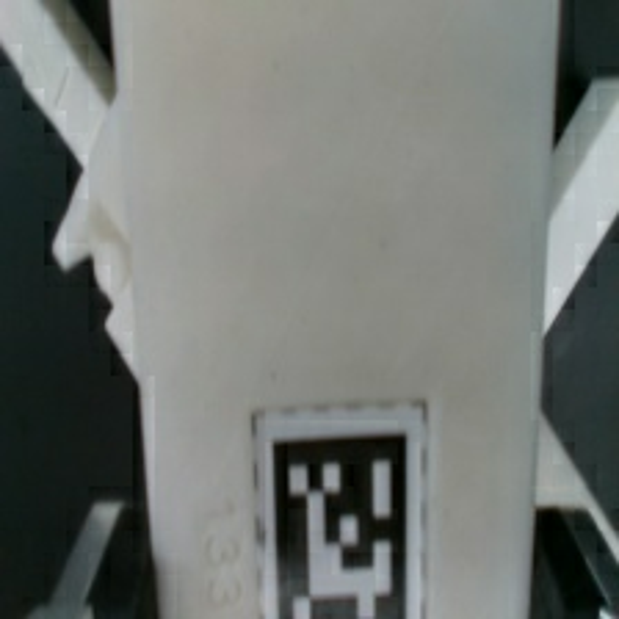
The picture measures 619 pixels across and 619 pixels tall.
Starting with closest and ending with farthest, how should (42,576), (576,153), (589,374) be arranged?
1. (576,153)
2. (589,374)
3. (42,576)

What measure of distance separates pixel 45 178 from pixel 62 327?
0.05 m

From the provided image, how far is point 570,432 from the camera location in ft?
0.76

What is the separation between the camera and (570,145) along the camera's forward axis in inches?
7.93

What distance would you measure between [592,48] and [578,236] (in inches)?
2.25

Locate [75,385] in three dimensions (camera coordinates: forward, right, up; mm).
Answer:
(247, -134, -26)

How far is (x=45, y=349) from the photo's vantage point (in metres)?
0.25

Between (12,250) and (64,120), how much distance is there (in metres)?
0.07

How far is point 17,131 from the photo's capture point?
8.97 inches

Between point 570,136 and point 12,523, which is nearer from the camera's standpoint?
point 570,136

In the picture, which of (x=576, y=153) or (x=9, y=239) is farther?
(x=9, y=239)

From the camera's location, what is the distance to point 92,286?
0.785 feet

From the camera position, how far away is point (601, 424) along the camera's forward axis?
230 mm

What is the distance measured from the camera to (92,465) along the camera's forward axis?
25.4 centimetres

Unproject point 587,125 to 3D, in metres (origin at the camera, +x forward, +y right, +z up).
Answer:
(0.196, 0.122, 0.045)

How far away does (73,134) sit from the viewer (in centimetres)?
20.3

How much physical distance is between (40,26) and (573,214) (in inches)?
9.36

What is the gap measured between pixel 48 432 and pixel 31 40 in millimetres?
126

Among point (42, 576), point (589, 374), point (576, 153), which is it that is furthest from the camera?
point (42, 576)

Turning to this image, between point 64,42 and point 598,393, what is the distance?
0.910 ft

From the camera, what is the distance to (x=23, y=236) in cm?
23.6

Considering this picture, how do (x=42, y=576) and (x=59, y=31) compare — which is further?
(x=42, y=576)

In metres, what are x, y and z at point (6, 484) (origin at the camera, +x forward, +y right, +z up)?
(0.259, -0.182, -0.060)
